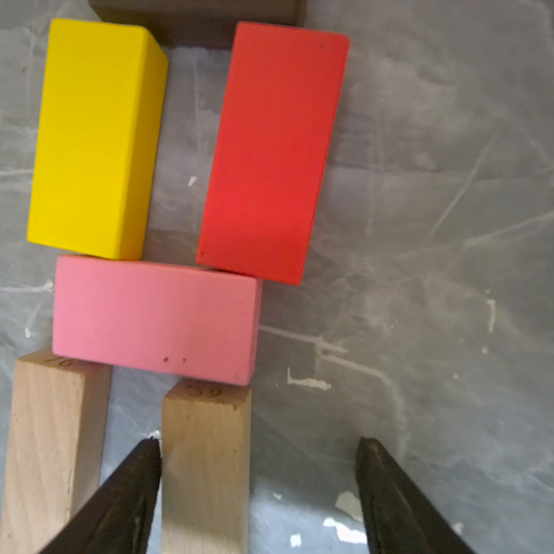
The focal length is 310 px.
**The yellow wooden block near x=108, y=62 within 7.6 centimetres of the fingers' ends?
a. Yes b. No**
b

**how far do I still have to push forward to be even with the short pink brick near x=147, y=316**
0.4 inches

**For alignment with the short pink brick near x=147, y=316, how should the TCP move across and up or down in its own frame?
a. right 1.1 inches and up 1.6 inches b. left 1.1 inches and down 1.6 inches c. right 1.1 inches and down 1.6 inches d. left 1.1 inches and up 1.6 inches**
d

